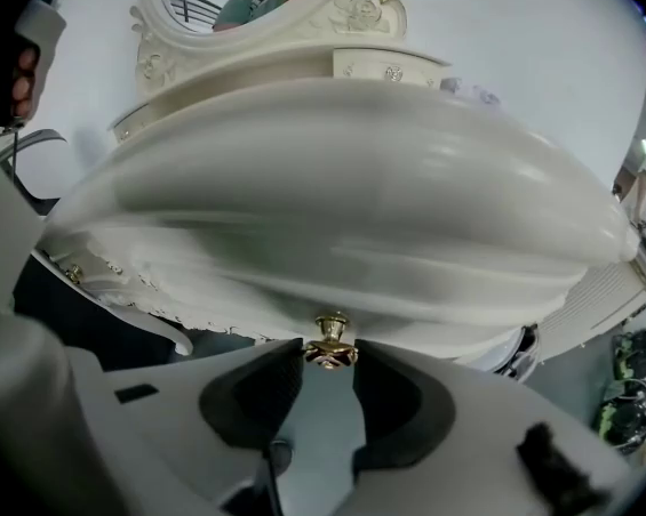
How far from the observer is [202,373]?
0.055m

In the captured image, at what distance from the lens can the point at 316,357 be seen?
92 mm

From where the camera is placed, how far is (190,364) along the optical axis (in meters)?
0.058

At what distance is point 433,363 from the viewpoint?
0.066 metres
